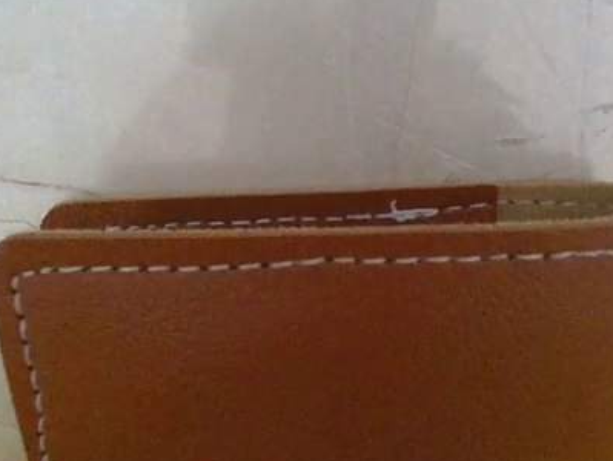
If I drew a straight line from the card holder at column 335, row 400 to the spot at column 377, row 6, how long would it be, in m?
approx. 0.045m

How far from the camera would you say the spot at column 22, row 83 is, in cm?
approx. 7.4cm

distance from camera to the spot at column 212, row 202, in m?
approx. 0.075m

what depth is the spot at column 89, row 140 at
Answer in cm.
approx. 7.6cm

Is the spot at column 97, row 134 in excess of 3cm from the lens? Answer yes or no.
yes

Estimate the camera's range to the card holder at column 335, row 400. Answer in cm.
approx. 5.9cm

